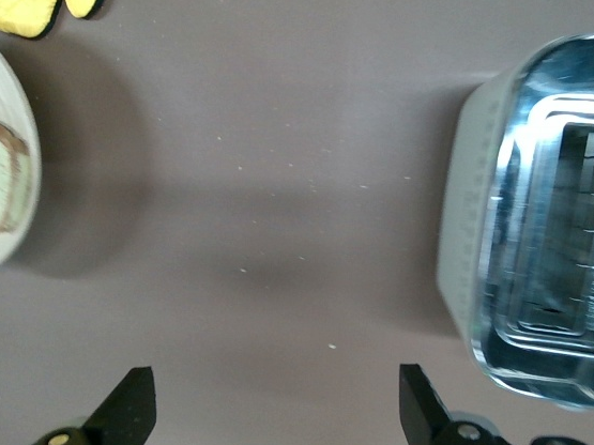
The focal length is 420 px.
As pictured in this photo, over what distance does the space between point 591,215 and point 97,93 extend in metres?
0.515

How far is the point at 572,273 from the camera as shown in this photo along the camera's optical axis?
10.93 inches

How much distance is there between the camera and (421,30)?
42.4 cm

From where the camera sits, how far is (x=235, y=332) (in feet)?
1.699

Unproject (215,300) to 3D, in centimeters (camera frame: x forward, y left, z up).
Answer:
(51.6, 10.1, -9.6)

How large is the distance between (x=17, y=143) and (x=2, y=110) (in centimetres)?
4.0

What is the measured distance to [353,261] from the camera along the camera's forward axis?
47.6cm

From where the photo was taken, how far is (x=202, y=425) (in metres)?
0.549

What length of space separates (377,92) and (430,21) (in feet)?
0.286

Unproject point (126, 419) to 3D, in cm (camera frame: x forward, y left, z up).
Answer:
(12.5, 5.1, -6.0)

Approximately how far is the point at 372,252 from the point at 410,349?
0.123m

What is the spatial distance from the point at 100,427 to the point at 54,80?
1.696 feet

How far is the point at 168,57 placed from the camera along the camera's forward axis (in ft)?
1.564

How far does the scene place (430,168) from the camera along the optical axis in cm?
44.4

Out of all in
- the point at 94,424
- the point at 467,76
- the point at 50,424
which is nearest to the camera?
the point at 94,424

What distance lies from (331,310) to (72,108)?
1.313 ft

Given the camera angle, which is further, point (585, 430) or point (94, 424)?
point (585, 430)

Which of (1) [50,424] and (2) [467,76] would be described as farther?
(1) [50,424]

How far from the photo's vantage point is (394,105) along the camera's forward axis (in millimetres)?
441

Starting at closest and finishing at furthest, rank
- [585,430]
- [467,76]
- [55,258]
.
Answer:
1. [467,76]
2. [585,430]
3. [55,258]

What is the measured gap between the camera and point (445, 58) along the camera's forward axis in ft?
1.391

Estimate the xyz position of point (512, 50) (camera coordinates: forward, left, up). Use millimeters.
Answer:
(411, -218, 174)

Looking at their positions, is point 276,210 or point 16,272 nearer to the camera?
point 276,210
